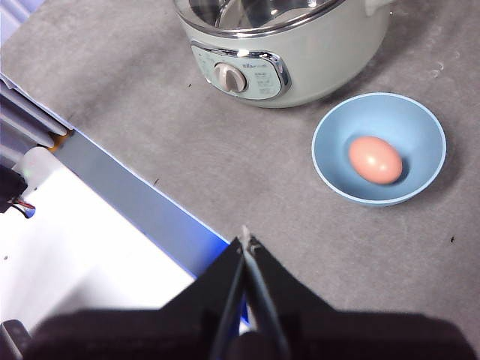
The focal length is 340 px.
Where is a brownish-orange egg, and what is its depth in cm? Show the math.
Location: (375, 159)
Edges: (351, 142), (398, 177)
Apparent size = √((398 − 351)² + (177 − 142)²) = 59 px
Actual size ≈ 5.8 cm
Depth = focal length × actual size ÷ apparent size = 340 × 5.8 ÷ 59 = 33.4 cm
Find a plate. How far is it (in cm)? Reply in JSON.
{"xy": [420, 124], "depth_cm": 33.6}
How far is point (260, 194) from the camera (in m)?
0.40
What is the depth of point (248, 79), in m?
0.37
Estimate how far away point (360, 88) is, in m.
0.42
